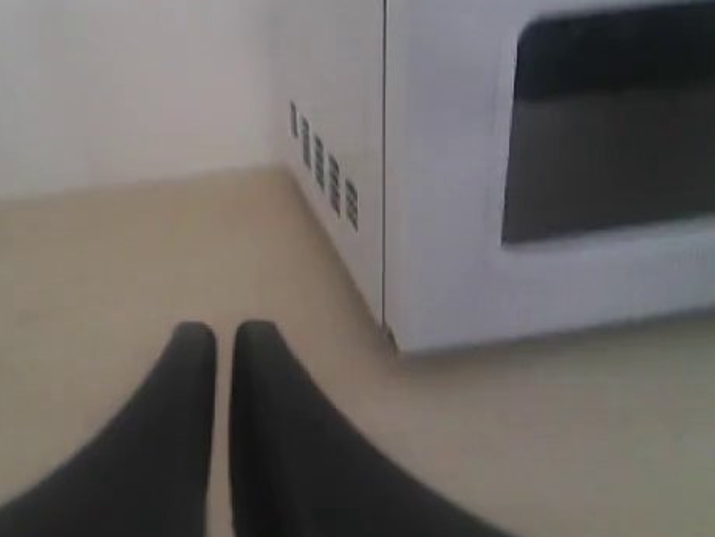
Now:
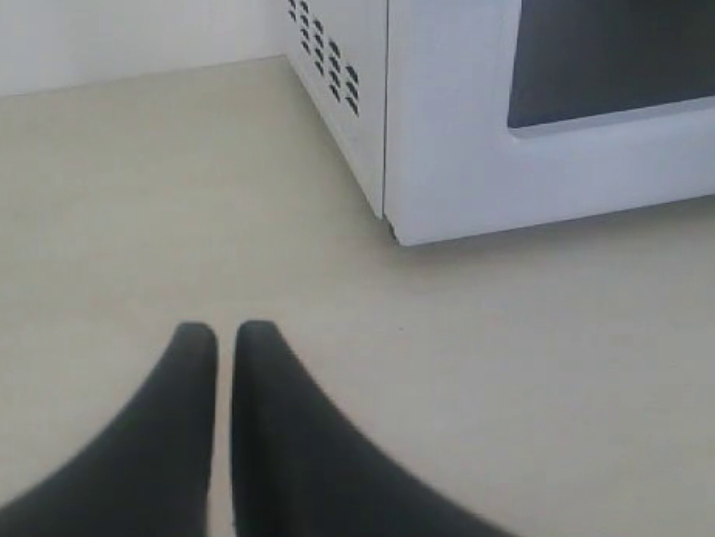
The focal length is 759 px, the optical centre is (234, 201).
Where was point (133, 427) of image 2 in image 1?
on the gripper
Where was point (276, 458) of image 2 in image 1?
on the gripper
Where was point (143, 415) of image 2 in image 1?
on the gripper
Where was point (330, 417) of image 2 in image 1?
on the gripper
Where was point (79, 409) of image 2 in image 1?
hidden
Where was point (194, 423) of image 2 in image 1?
on the gripper
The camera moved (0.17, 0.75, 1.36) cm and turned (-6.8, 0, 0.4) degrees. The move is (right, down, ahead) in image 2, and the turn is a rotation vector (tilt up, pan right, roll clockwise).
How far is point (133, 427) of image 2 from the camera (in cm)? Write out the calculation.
In image 1: it moves with the camera, so can't triangulate
Depth by eye ≈ 8.3 cm
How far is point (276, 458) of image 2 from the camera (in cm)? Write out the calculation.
In image 1: it moves with the camera, so can't triangulate
Depth by eye ≈ 7.7 cm
